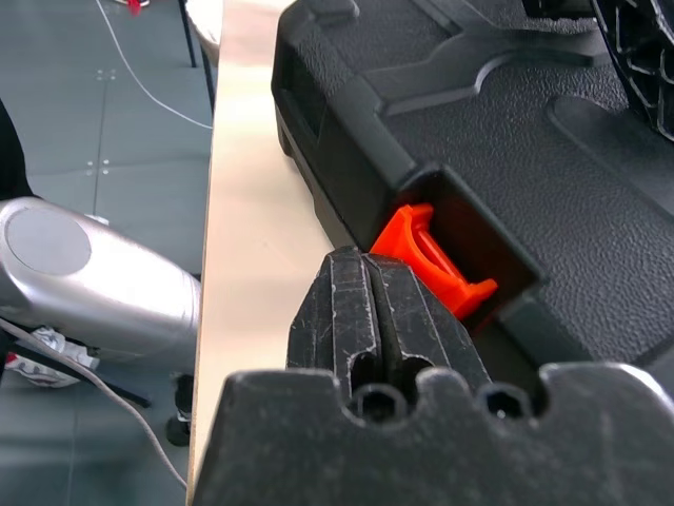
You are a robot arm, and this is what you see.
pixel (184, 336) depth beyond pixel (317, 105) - 248 mm
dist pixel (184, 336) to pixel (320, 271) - 324 mm
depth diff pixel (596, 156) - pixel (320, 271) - 30 mm
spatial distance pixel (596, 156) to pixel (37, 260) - 330 mm
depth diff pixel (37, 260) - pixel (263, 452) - 242 mm
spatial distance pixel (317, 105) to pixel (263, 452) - 107 mm
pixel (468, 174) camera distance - 109 mm
